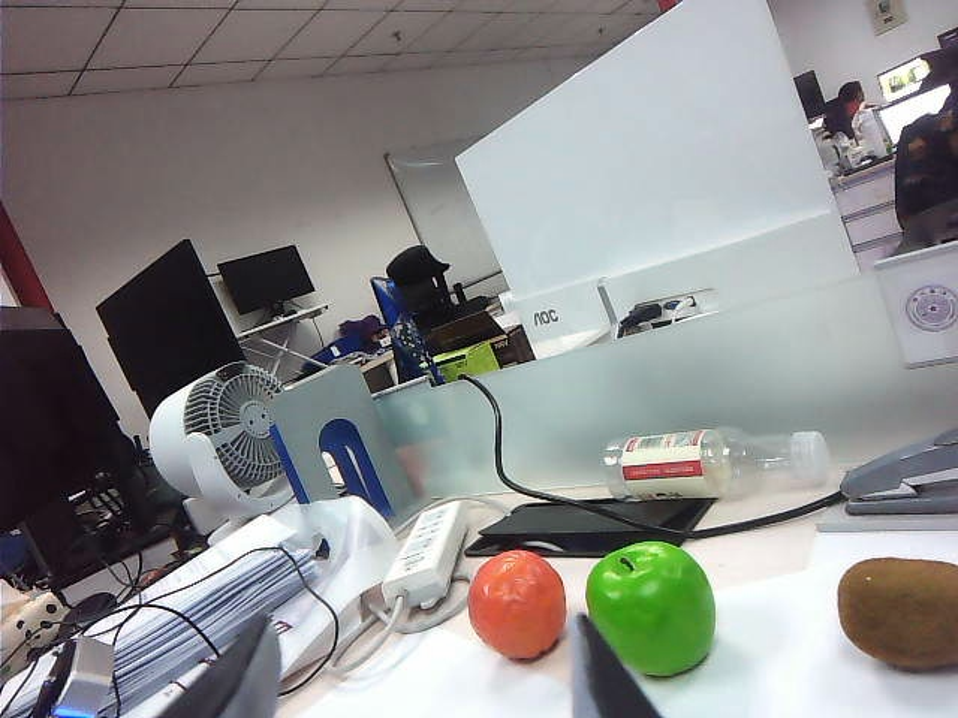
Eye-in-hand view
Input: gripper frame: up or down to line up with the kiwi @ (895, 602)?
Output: down
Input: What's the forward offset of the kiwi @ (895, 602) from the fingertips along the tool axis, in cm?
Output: roughly 17.5 centimeters
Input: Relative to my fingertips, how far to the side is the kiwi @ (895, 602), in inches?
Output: 8.5 inches right
